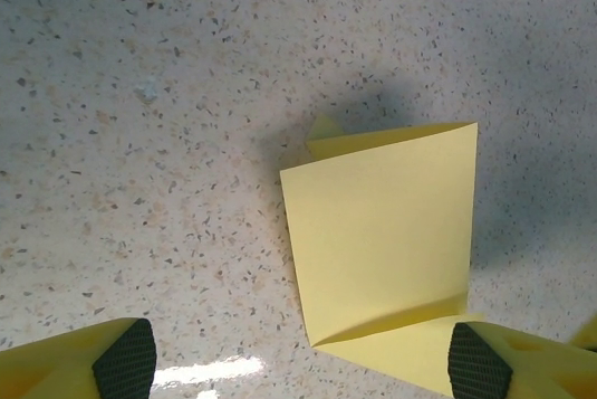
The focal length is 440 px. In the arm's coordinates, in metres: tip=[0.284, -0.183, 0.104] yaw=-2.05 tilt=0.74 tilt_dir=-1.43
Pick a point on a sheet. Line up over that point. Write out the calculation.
Sheet: pixel (385, 237)
Spot straight below the gripper: (160, 254)
Gap right in the picture: about 0.095 m
Gap up in the picture: about 0.000 m
Picture right, in the arm's axes = (cos(yaw), sin(yaw)) = (cos(-2.05), sin(-2.05)) = (-0.461, -0.887)
Picture up, in the arm's axes = (-sin(yaw), cos(yaw)) = (0.887, -0.461)
Move = gap right * picture right + gap up * picture up = 0.095 * (-0.461, -0.887) + 0.000 * (0.887, -0.461) = (-0.044, -0.084) m
Target = tip + move = (0.284, -0.183) + (-0.044, -0.084) = (0.240, -0.267) m
Distance to move = sqrt((-0.044)^2 + (-0.084)^2) = 0.095 m
Lined up before the move (within 0.02 m)? 0.095 >= 0.02, so no
